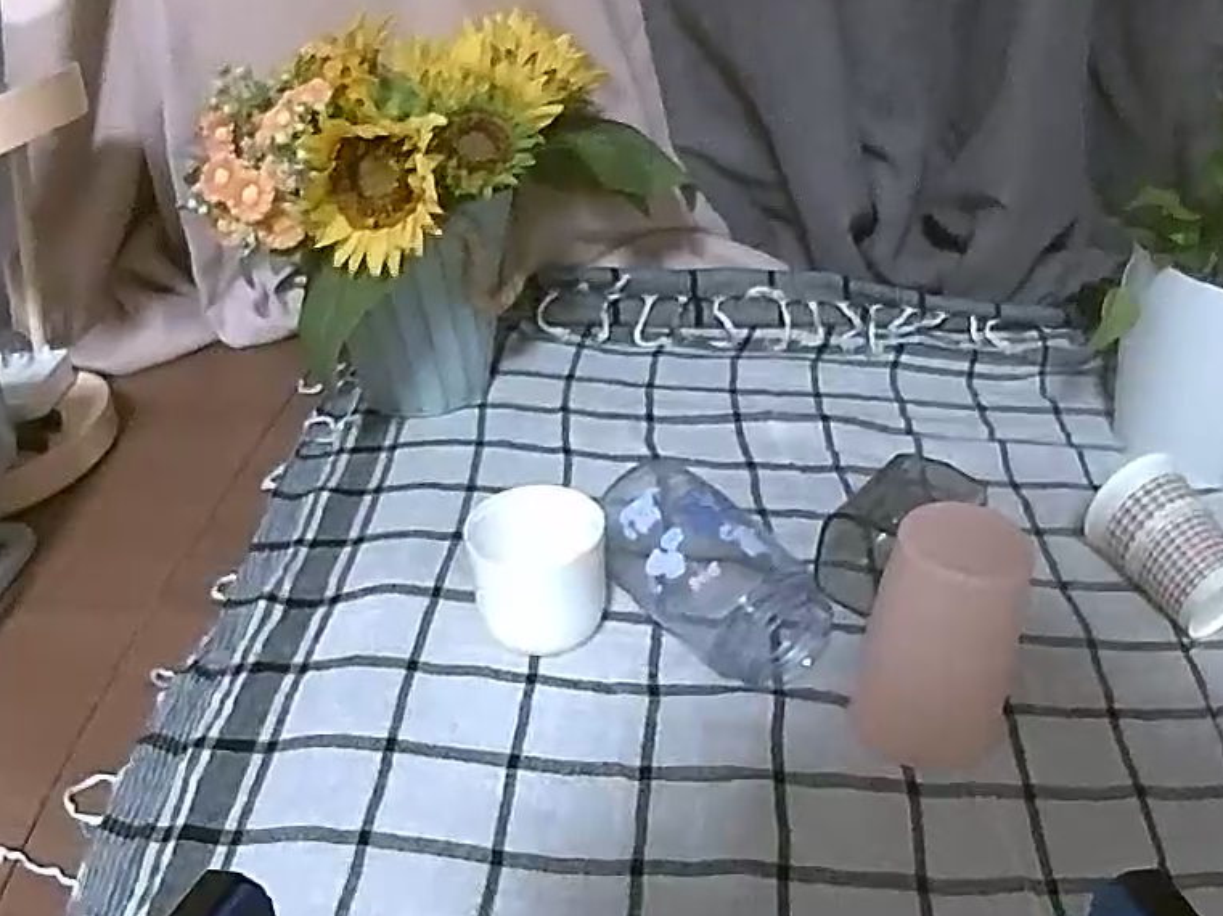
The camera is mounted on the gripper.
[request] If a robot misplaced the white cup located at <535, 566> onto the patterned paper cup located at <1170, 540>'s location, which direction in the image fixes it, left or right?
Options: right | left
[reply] left
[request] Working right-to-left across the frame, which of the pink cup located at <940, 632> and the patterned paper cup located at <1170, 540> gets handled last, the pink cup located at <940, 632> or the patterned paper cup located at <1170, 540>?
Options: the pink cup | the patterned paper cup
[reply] the pink cup
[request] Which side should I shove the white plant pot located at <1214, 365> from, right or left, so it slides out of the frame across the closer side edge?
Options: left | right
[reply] left
